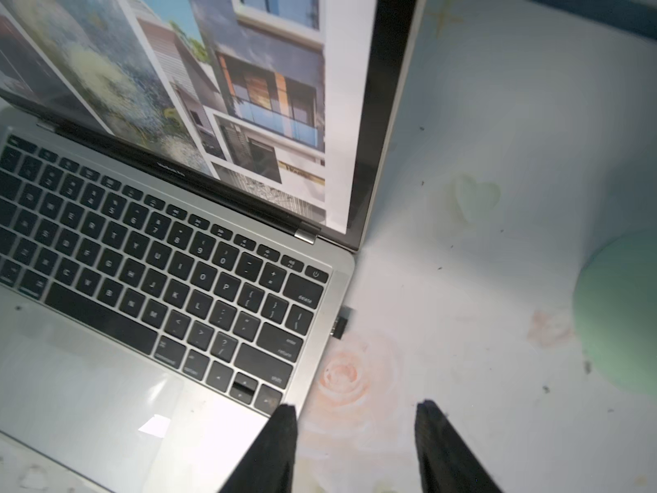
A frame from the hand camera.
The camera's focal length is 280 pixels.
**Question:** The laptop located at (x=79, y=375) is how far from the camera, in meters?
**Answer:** 0.217 meters

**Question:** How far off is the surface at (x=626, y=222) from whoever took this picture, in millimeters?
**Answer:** 183 millimeters

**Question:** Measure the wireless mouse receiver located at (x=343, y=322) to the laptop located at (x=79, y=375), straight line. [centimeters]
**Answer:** 20.1 centimeters

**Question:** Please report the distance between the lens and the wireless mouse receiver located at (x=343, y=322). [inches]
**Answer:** 7.8 inches

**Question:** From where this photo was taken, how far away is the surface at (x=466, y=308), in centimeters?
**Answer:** 19.1 centimeters

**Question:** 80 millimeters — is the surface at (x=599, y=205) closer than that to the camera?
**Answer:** No

